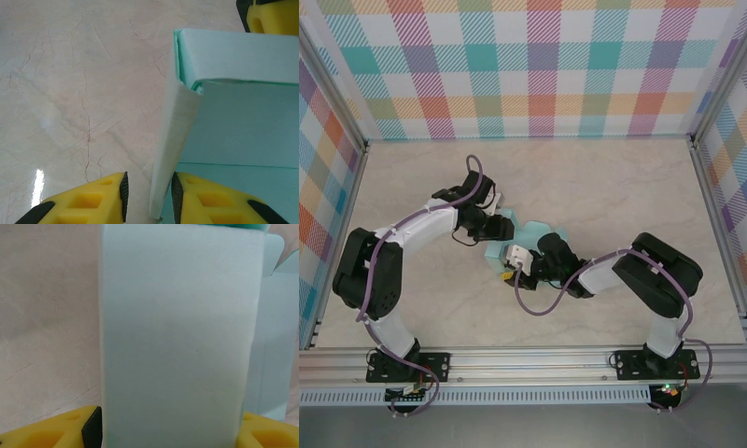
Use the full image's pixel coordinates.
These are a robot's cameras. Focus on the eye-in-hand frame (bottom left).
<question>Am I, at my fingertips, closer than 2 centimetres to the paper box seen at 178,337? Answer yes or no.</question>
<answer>no</answer>
